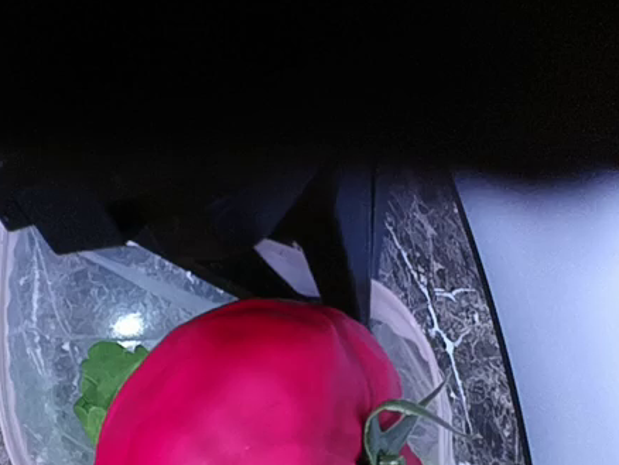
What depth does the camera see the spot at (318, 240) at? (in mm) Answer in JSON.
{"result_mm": 97}
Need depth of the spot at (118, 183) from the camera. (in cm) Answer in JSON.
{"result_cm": 6.7}
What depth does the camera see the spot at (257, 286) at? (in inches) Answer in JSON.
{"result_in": 5.3}
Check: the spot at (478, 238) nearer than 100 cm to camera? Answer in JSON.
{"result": true}
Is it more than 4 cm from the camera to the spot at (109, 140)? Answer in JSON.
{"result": true}
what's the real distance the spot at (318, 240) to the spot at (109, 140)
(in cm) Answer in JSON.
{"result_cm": 4.8}
